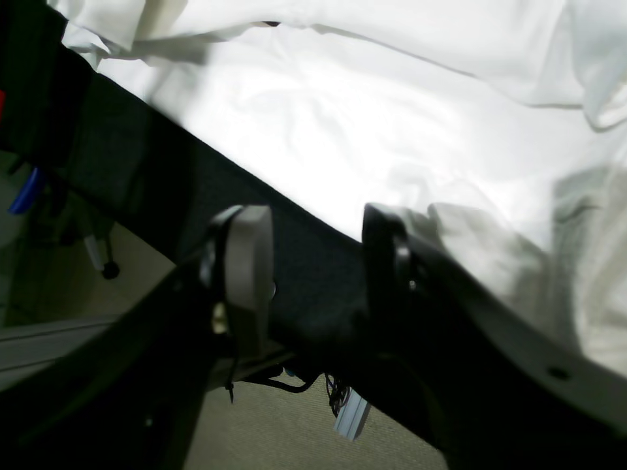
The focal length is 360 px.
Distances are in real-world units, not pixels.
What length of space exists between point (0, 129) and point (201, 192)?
1.258ft

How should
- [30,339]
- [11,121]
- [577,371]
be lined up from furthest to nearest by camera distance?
[11,121] → [30,339] → [577,371]

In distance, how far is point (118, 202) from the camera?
0.340m

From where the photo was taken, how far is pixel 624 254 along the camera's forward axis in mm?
145

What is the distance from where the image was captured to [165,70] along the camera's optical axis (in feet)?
0.926

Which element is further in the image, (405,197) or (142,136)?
(142,136)

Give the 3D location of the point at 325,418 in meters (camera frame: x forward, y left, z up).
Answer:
(1.019, -0.034, -0.525)

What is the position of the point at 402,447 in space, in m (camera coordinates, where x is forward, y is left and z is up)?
(0.923, -0.230, -0.550)

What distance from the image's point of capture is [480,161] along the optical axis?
0.170 meters

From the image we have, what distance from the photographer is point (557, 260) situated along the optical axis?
15.3 centimetres

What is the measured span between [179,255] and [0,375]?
131mm

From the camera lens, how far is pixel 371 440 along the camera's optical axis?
37.79 inches

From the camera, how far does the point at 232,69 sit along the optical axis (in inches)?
9.77

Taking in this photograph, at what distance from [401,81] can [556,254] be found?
0.113 metres

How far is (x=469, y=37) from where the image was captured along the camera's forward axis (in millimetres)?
175

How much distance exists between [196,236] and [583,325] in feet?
0.807

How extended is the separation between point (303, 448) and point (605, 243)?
110.3cm

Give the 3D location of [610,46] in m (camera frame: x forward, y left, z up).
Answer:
(0.149, -0.125, 0.079)

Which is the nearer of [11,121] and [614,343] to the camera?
[614,343]

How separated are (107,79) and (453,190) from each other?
347mm

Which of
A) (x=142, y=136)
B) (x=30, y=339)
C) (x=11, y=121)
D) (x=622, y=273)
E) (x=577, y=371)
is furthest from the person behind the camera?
(x=11, y=121)

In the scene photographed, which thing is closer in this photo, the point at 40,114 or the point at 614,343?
the point at 614,343

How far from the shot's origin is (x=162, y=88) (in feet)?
0.941
